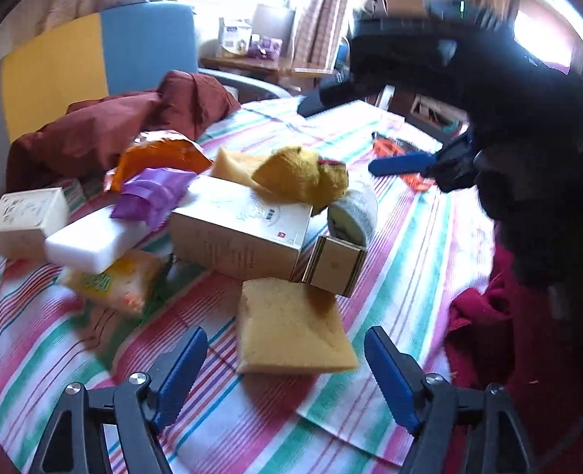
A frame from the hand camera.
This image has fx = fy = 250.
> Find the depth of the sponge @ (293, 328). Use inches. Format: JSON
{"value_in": 5.3}
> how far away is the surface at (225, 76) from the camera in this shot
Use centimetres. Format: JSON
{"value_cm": 73.6}
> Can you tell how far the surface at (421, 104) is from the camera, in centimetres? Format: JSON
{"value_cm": 208.5}
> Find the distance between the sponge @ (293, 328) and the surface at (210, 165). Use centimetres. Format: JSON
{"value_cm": 18.7}
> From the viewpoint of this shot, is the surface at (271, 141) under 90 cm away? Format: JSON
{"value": true}
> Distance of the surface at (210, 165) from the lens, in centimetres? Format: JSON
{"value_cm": 24.0}
